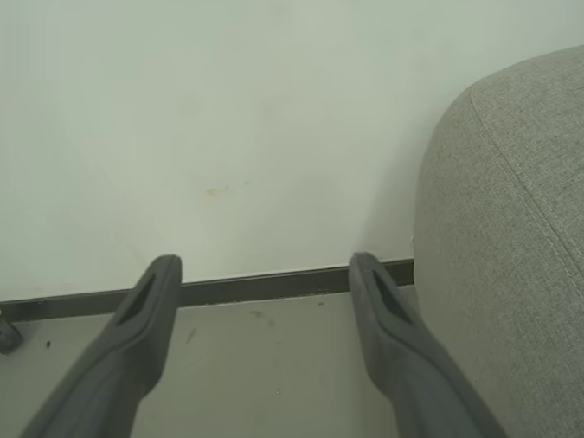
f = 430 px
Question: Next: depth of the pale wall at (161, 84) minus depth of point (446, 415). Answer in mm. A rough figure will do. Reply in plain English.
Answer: by 408 millimetres

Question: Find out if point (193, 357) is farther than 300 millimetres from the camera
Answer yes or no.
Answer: yes

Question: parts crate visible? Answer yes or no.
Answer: no

